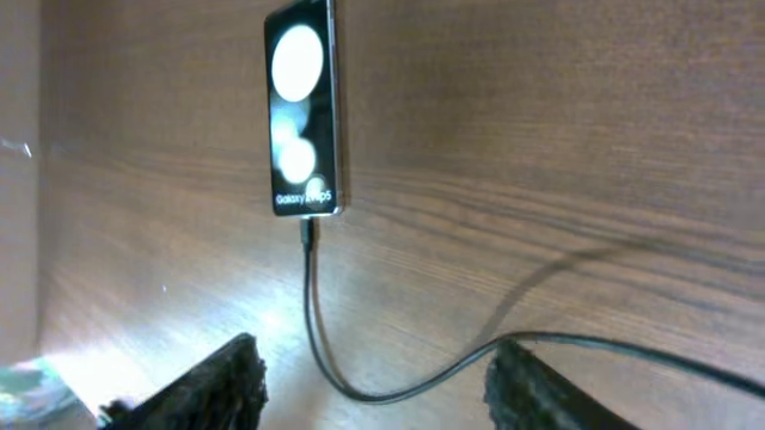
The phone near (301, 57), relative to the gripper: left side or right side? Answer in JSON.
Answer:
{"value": "left"}
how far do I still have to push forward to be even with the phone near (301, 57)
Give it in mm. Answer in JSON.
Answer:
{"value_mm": 249}
